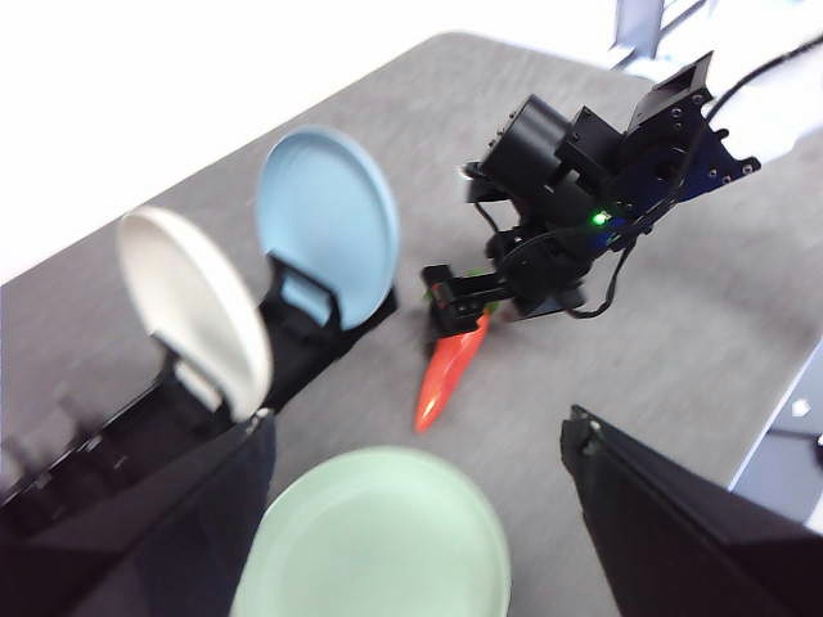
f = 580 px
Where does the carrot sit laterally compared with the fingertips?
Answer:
3.4 cm right or so.
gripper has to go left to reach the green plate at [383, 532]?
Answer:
yes
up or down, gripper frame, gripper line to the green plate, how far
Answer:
The green plate is 26.3 cm down.
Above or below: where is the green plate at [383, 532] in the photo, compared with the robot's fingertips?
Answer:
In the photo, the green plate at [383, 532] is below the robot's fingertips.
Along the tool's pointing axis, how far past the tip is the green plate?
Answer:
That'd be 26.5 cm.
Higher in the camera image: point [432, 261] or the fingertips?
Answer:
In the camera image, point [432, 261] appears higher than the fingertips.
